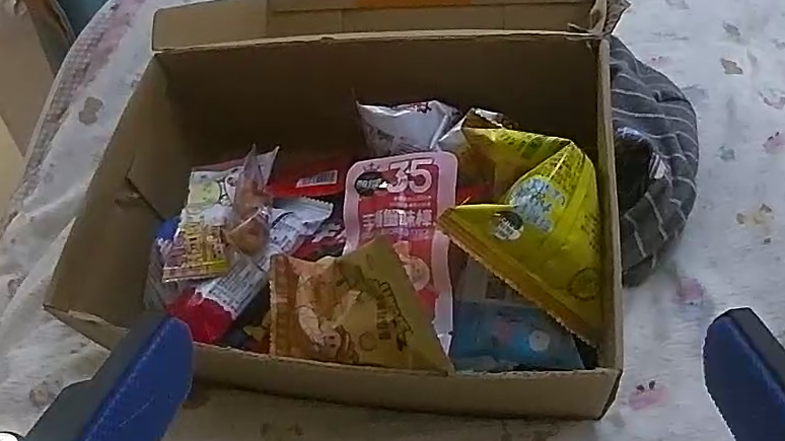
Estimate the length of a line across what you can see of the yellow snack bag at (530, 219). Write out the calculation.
Real size: about 7.0 cm
Edge pixels: (518, 290), (546, 136)
Apparent size = sqrt((546 - 518)^2 + (290 - 136)^2) = 157 px
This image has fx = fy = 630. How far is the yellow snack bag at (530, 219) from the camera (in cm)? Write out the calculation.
Distance = focal length * real size / apparent size = 630 * 7.0 / 157 = 28.1 cm
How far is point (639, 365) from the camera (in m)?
0.312
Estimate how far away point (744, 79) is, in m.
0.480
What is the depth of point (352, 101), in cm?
39.0
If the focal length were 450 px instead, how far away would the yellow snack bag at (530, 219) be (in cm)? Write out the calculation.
Distance = focal length * real size / apparent size = 450 * 7.0 / 157 = 20.1 cm
